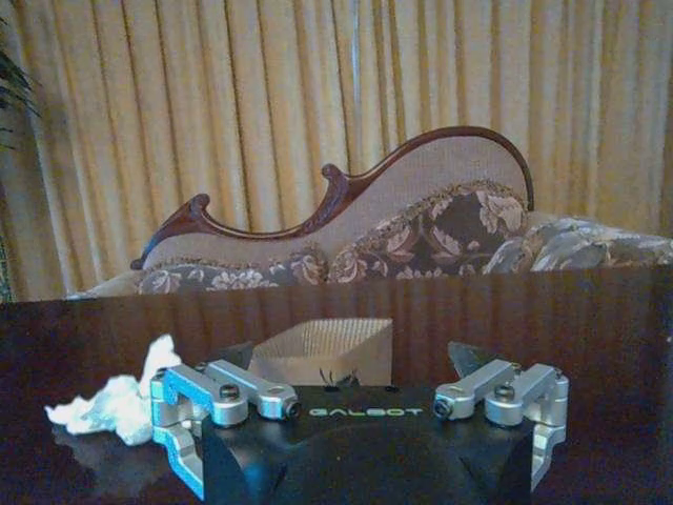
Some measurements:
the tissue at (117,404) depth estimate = 0.247 meters.
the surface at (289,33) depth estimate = 2.061 meters.
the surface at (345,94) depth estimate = 2.101 meters.
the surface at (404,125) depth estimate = 2.151 meters.
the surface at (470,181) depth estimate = 1.443 meters.
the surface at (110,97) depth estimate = 2.167 meters.
